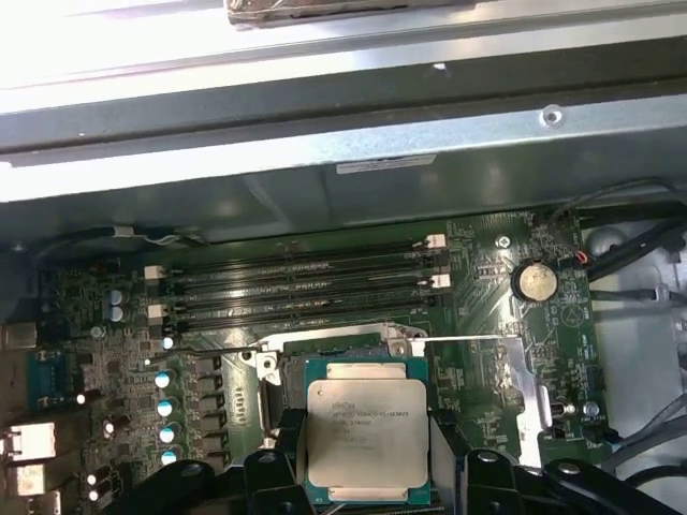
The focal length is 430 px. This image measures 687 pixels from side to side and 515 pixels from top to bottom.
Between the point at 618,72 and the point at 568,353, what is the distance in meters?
0.182

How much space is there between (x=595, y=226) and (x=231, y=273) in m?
0.212

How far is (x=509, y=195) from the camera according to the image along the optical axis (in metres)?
0.200

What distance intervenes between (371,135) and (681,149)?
12.7 cm

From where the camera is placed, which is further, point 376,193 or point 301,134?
point 376,193

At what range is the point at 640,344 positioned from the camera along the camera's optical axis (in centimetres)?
24.3

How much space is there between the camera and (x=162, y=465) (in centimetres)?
22.8

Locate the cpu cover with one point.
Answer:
(534, 392)

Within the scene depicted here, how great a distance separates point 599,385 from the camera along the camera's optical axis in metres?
0.223

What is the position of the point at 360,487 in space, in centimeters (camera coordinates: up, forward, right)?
(-8.0, 15.0, 0.7)

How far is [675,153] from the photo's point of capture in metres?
0.153

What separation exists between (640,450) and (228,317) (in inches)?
8.25

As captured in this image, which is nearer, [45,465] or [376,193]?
[376,193]

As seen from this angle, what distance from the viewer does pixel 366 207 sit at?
0.195 meters

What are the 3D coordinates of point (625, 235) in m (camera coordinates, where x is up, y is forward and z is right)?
(0.016, 0.247, 0.167)

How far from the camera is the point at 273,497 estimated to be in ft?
0.303

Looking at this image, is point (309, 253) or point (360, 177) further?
point (309, 253)

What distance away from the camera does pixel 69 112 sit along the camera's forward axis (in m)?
0.087
